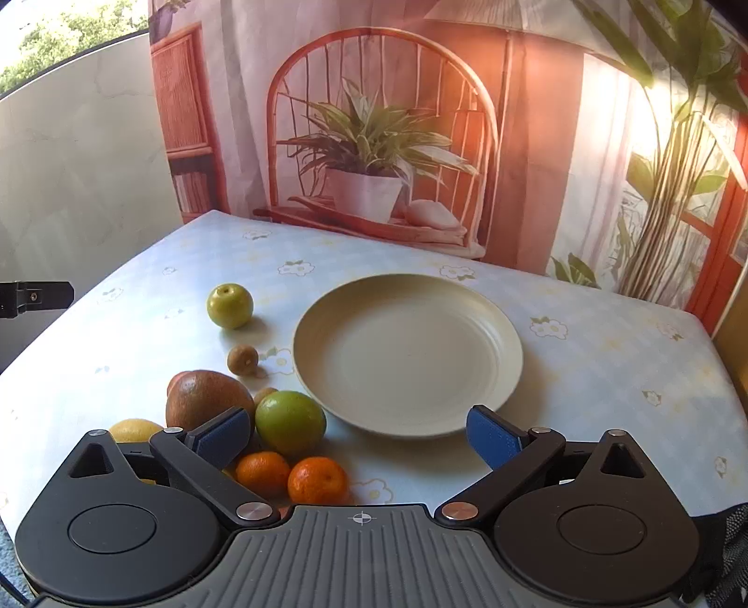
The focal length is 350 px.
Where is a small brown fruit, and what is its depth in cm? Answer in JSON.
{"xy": [242, 359], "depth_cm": 28.3}
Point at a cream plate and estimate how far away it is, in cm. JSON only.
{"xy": [407, 351], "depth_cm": 30.9}
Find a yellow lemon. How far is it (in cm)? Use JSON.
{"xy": [136, 429], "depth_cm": 19.2}
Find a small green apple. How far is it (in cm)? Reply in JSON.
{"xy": [230, 305], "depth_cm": 32.3}
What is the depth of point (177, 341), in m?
0.335
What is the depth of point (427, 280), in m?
0.356
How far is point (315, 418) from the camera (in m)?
0.220
